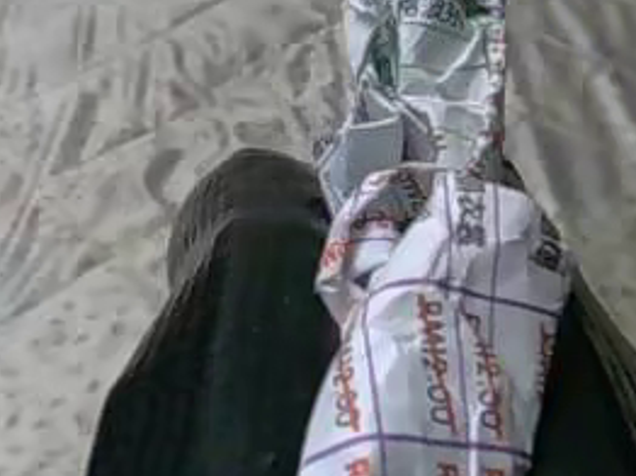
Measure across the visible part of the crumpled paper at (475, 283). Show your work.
Physical size ≈ 1.6 cm
Endpoints: (321, 265), (567, 294)
Size in pixels = sqrt((567 - 321)^2 + (294 - 265)^2) = 248 px
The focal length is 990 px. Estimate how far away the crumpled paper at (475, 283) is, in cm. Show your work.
Depth = focal length * physical size / size in pixels = 990 * 1.6 / 248 = 6.4 cm
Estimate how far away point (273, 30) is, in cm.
78.8
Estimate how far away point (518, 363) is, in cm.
6.2
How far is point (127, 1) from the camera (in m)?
0.836
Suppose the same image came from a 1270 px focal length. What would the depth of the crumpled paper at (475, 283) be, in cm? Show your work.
Depth = focal length * physical size / size in pixels = 1270 * 1.6 / 248 = 8.2 cm
